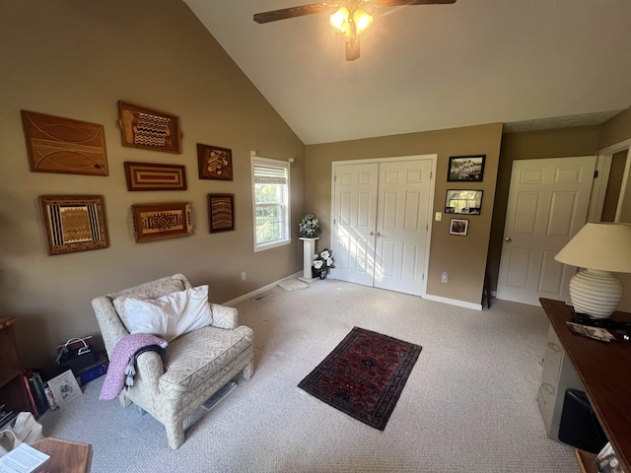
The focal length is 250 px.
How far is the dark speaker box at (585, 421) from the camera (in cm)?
145.0
